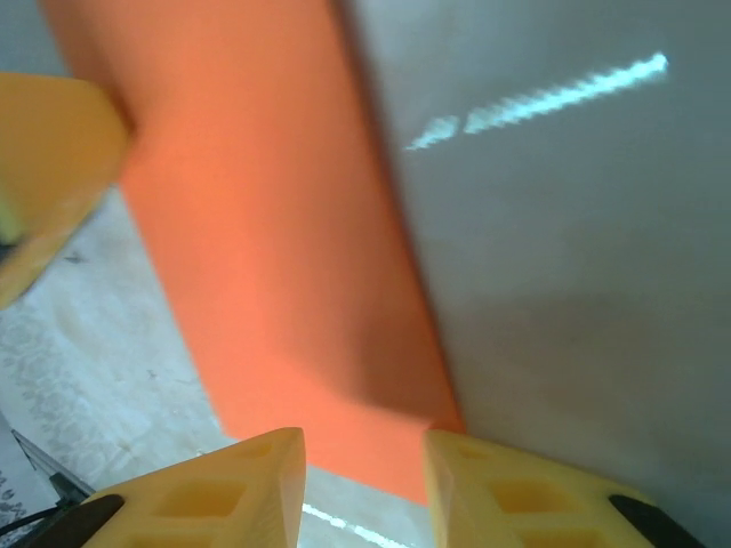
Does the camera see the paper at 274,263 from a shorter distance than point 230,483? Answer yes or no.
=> no
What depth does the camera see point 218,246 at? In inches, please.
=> 4.2 in
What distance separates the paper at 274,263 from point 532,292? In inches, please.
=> 2.1 in
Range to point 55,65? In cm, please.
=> 12.0 cm
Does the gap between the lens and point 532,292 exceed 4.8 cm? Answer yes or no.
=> yes
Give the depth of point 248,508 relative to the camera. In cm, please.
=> 6.1 cm
